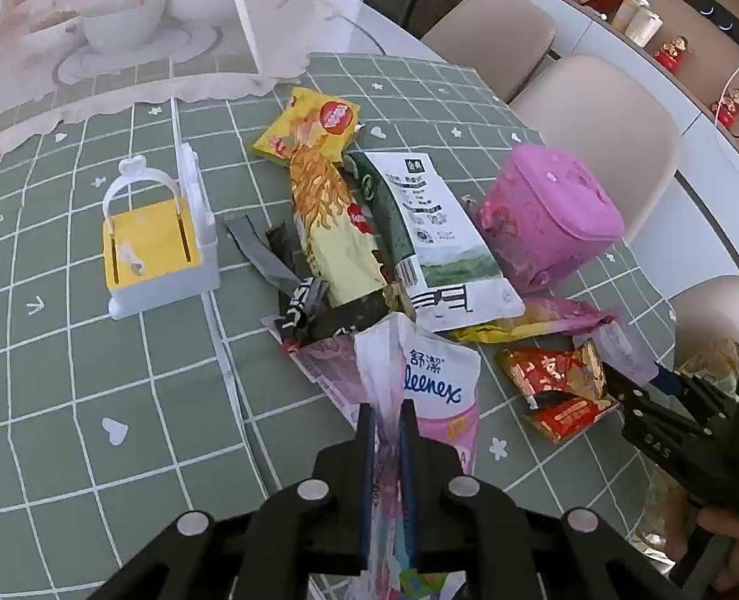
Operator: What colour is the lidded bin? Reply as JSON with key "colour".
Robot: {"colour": "pink"}
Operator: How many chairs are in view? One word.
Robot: Three
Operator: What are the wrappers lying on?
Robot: A table with a green checked cloth
Operator: Depth of the point at 410,307 from the viewer? Give it in centimeters.
Robot: 20.8 centimeters.
